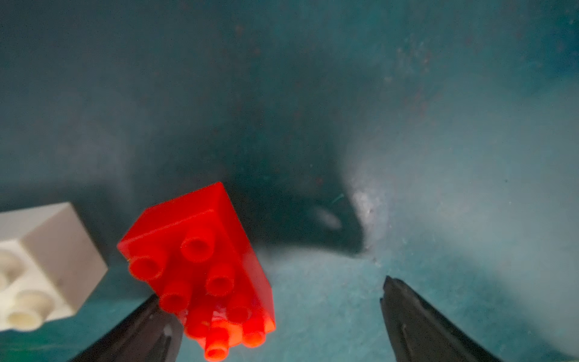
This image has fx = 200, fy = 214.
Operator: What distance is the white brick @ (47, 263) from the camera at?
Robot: Depth: 0.062m.
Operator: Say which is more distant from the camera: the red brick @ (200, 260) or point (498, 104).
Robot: I'd go with point (498, 104).
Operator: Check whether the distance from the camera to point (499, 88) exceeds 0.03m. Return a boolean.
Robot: True
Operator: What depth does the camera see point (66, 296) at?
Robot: 0.066m from the camera.
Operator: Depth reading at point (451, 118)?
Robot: Approximately 0.083m.
